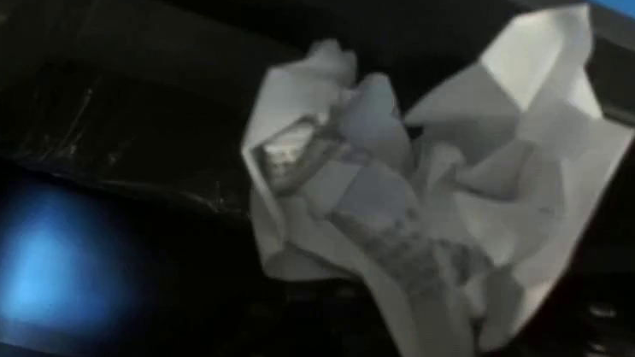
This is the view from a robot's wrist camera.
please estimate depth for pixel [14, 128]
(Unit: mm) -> 436 mm
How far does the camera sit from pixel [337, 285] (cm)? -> 13.2 cm
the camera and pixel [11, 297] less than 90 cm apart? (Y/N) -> Y
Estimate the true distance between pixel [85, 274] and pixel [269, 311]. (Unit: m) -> 0.516 m
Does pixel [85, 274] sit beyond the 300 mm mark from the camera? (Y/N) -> Y
